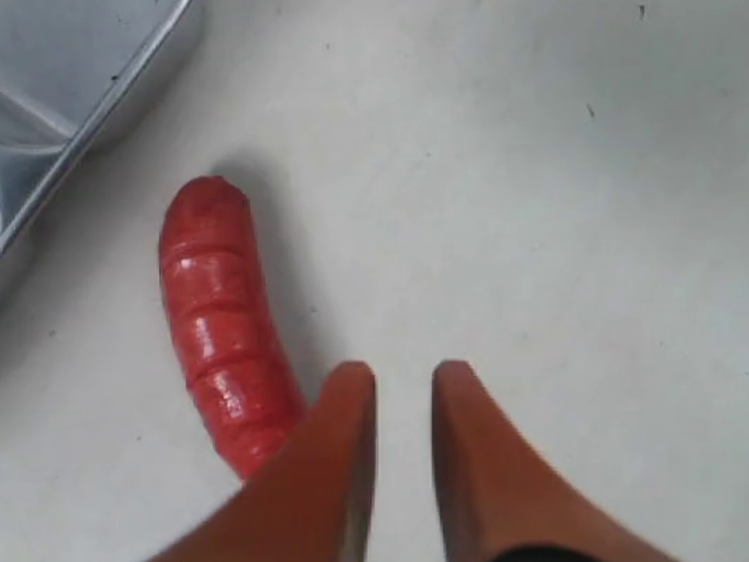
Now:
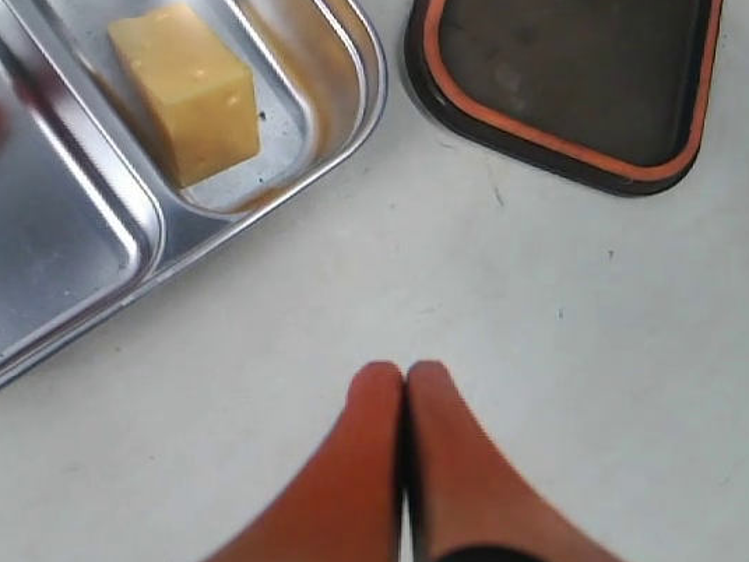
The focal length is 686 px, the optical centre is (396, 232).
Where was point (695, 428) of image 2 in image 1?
out of view
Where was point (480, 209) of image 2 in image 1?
[444, 10]
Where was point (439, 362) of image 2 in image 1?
[447, 224]
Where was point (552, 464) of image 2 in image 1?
[625, 300]
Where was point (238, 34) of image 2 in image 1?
out of view
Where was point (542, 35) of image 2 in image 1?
out of view
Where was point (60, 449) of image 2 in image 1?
[31, 460]
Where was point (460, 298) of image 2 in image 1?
[451, 136]
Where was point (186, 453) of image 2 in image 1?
[175, 422]
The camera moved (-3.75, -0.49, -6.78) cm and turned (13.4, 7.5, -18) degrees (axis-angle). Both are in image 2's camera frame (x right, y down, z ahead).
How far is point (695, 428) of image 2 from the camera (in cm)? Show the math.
Same point in image 1: out of view, so can't triangulate
Depth by eye: about 31.3 cm
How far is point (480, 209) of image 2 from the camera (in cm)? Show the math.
Same point in image 1: (444, 10)
Lens distortion: small
Without the rotation = (444, 10) rotated by (-13.4, -7.5, 18) degrees = (394, 186)
Disparity in x = 394 - 480 = -86 px
Pixels from centre = 394 - 396 = -2 px
Depth = (focal length * move right - pixels from centre * move ahead) / disparity = (686 * (-3.75) - (-2) * (-6.78)) / (-86) = (-2572.5 - 13.56) / (-86) = -2586.06 / (-86) = 30.1 cm
